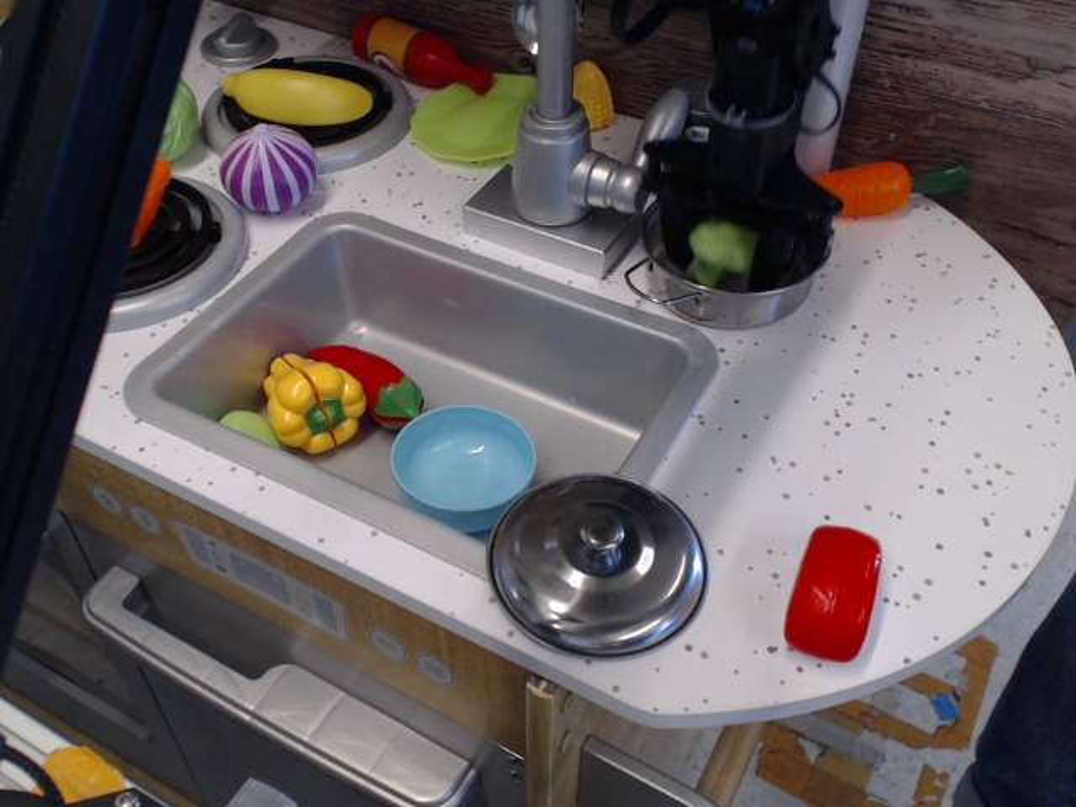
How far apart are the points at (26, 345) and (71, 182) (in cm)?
2.7
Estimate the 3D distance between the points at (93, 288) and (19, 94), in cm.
3.1
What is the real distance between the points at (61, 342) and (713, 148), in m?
0.37
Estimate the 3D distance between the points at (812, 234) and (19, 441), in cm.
40.2
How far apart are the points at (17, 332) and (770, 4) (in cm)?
30.8
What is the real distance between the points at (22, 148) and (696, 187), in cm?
40.1
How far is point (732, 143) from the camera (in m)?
0.47
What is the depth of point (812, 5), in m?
0.40
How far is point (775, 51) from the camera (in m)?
0.42
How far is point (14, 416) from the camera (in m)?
0.17
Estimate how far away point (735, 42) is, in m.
0.43
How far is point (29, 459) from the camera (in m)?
0.17
